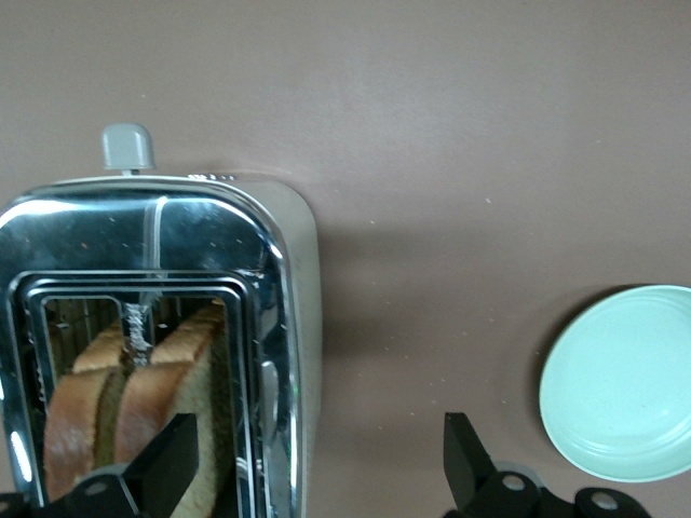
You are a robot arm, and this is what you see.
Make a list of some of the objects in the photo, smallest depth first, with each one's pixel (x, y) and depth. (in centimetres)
1. bread slice: [79, 431]; 17.9 cm
2. silver toaster: [78, 257]; 19.4 cm
3. bread slice: [188, 372]; 19.6 cm
4. mint green plate: [615, 386]; 40.5 cm

